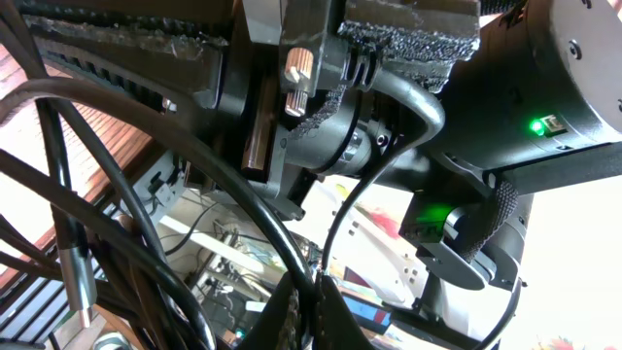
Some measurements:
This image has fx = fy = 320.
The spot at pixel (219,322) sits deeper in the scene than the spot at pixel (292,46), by 243.7 cm.
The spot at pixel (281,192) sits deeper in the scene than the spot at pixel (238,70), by 18.9 cm.
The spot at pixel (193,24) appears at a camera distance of 10.5 cm.
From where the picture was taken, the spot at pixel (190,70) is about 10.3 cm away.
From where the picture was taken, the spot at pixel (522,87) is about 9.8 cm away.
